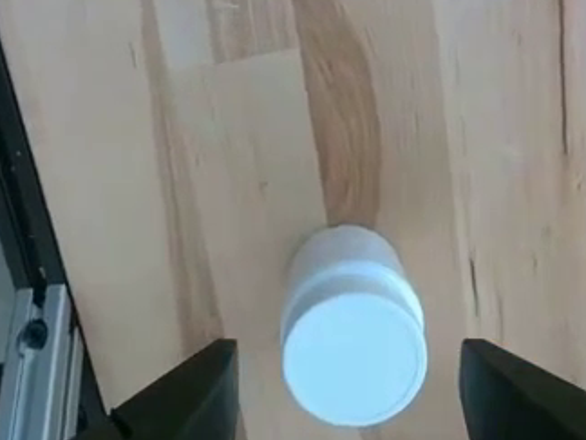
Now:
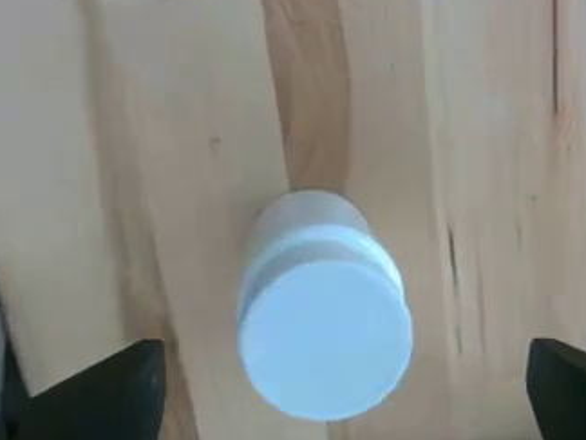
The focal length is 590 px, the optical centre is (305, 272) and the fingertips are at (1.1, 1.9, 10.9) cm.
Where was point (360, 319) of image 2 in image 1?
[382, 342]
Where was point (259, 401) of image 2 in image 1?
[300, 409]
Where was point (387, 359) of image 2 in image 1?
[402, 378]
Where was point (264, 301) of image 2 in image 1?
[302, 326]
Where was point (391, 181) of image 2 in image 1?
[417, 217]
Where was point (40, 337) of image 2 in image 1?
[112, 353]
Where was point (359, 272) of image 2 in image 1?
[381, 304]
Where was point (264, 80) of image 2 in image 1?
[305, 133]
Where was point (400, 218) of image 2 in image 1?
[425, 249]
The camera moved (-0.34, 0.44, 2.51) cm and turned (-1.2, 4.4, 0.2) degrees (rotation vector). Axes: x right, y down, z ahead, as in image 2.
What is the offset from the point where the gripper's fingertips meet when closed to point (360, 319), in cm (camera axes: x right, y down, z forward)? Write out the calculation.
Same point in image 1: (382, 342)
Lens distortion: small
With the camera's turn undone = (382, 342) rotated by (1.2, -4.4, -0.2) degrees = (336, 329)
Parallax in x = 336 - 360 = -24 px
Pixels from centre = 336 - 305 = 31 px
Depth = (focal length * move right - pixels from centre * move ahead) / parallax = (590 * (-0.34) - 31 * 2.51) / (-24) = (-200.6 - 77.81) / (-24) = -278.41 / (-24) = 11.6 cm
Right of the camera = (x - centre x) * depth / focal length = (360 - 305) * 11.6 / 590 = 1.1 cm
Down from the camera = (y - centre y) * depth / focal length = (319 - 272) * 11.6 / 590 = 0.9 cm
From the fingertips = (right, down, depth) - fingertips = (1.1, 0.9, 11.6) - (1.1, 1.9, 10.9) = (0.0, -1.0, 0.7) cm
Would the fingertips close on that exact spot? maybe
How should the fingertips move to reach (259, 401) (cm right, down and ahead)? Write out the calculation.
Same point in image 1: (300, 409)
Lens distortion: small
With the camera's turn undone = (300, 409) rotated by (1.2, -4.4, -0.2) degrees = (255, 397)
Parallax in x = 255 - 259 = -4 px, too small to triangulate
Depth by eye ~ 19.5 cm
Right of the camera = (x - centre x) * depth / focal length = (259 - 305) * 19.5 / 590 = -1.5 cm
Down from the camera = (y - centre y) * depth / focal length = (401 - 272) * 19.5 / 590 = 4.3 cm
From the fingertips = (right, down, depth) - fingertips = (-1.5, 4.3, 19.5) - (1.1, 1.9, 10.9) = (-2.6, 2.4, 8.6) cm
Would the fingertips close on that exact spot? no
